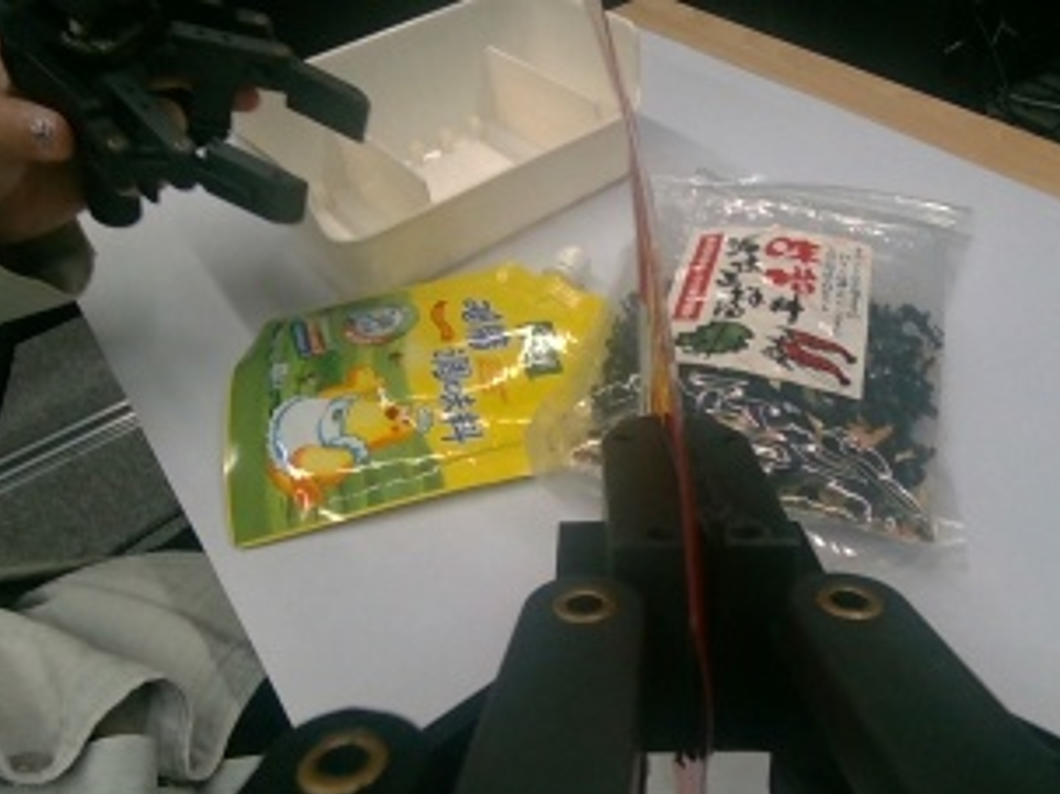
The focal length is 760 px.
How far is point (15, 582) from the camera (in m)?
0.434
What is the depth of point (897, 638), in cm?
6.5
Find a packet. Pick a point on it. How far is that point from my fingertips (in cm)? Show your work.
Where the fingertips would meet: at (663, 478), depth ≈ 11.2 cm
Packet: at (390, 390), depth ≈ 37.1 cm
Forward = object depth − fingertip depth = 37.1 − 11.2 = 25.9 cm
Right of the fingertips ≈ -11.3 cm
Down from the fingertips ≈ -2.4 cm
Total distance = √(forward² + right² + down²) = √(25.9² + (-11.3)² + (-2.4)²) = 28.4 cm
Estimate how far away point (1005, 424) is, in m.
0.351
